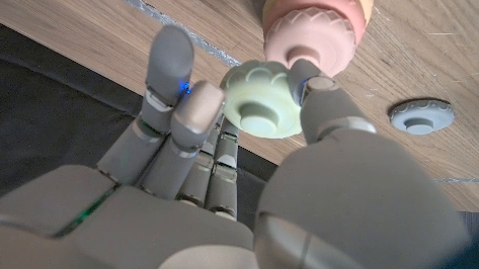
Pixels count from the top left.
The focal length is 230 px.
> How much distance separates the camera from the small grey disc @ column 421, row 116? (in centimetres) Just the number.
27.2
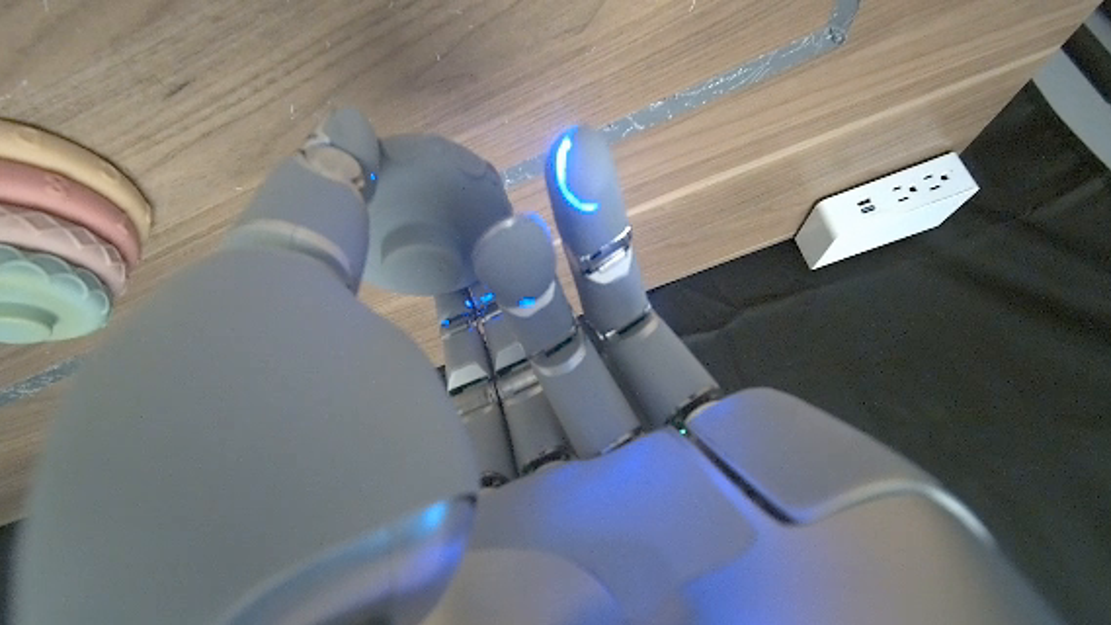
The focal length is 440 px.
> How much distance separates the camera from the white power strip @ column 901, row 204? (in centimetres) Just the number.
44.1
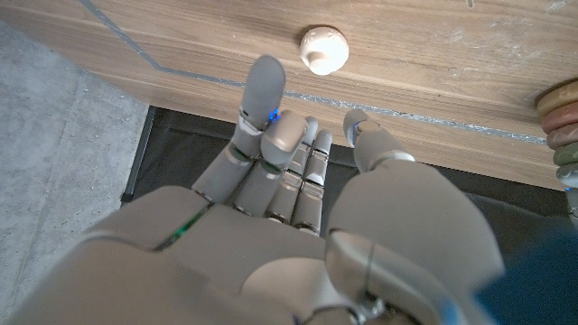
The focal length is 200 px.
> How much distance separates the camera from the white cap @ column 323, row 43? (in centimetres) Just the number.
19.2
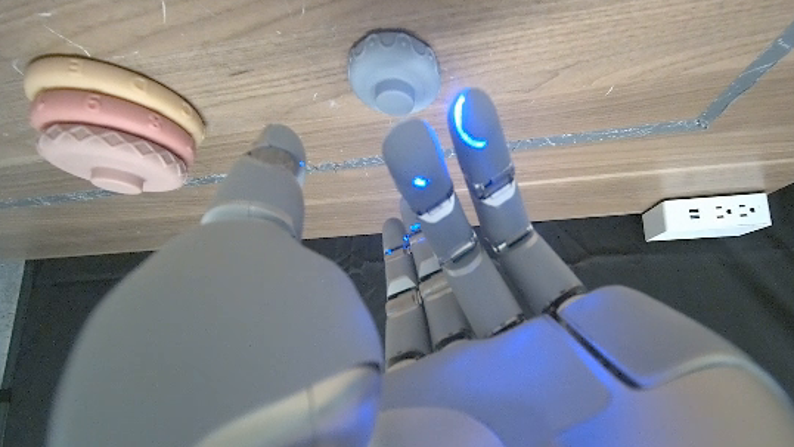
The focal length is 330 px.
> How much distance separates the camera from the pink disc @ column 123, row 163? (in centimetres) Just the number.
22.0
